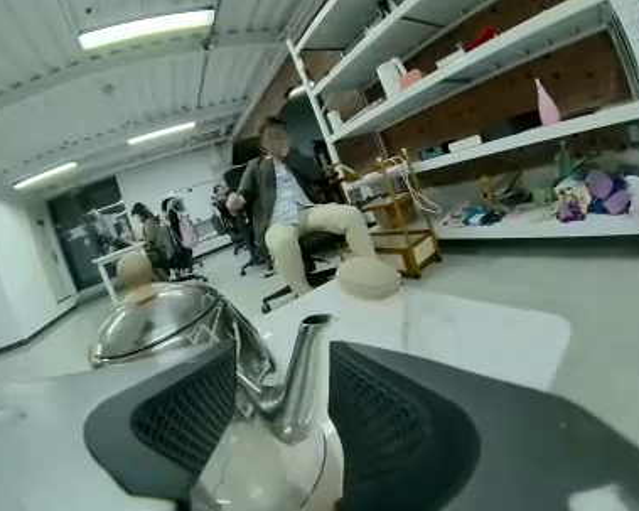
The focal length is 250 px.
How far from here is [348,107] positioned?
2354mm

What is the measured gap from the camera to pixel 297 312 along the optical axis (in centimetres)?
54.2

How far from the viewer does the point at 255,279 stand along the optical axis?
2.478 meters

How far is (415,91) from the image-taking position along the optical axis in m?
1.169

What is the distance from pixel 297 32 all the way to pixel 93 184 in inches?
190.61

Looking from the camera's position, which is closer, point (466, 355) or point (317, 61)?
point (466, 355)

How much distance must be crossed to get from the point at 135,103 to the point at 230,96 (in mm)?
1755

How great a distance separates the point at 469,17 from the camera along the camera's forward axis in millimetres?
1113

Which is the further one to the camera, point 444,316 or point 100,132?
point 100,132

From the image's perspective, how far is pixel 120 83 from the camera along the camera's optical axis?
2170 mm

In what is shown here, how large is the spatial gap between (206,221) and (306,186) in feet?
12.974

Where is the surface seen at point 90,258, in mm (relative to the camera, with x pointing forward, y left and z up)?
(3920, 4521, -210)

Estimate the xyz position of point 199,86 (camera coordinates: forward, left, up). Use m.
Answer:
(3.184, 1.835, 2.631)

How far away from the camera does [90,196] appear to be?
3859 millimetres

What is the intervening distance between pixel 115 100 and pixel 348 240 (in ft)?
12.298

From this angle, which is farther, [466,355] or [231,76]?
[231,76]

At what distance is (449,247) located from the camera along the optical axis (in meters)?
1.655

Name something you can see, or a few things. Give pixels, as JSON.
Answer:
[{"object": "spout", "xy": [300, 378]}]
